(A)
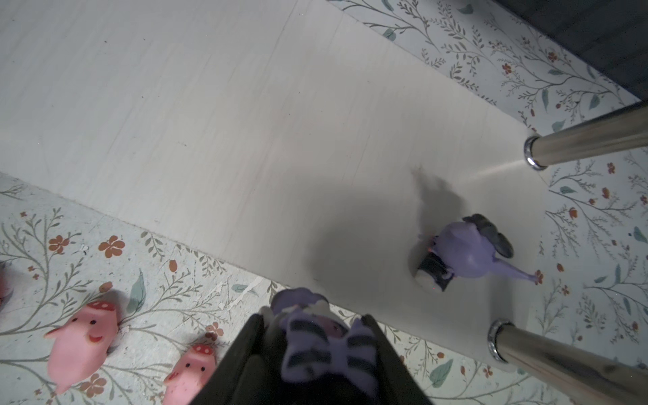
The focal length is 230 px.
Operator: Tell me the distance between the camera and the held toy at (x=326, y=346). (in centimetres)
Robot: 6.3
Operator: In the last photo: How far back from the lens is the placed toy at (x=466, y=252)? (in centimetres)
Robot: 14.1
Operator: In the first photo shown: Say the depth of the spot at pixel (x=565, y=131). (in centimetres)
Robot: 18.6
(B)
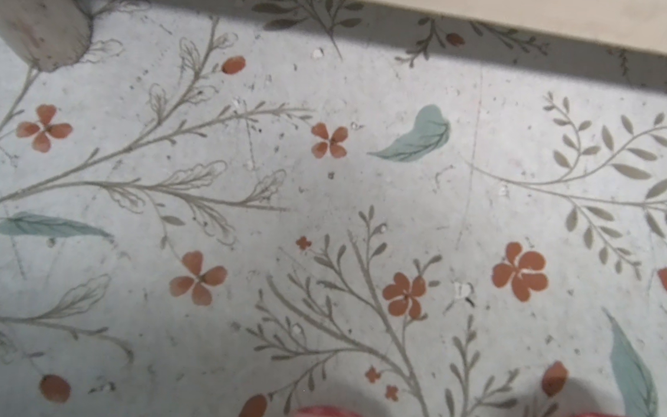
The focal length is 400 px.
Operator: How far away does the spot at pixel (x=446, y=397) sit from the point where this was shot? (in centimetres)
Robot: 10.3
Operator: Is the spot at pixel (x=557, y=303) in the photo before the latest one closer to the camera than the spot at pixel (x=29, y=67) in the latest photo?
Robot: No
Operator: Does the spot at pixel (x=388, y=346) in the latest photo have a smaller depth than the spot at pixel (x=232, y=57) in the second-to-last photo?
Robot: Yes
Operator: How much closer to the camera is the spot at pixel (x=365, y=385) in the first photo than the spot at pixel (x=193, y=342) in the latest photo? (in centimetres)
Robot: 3.7
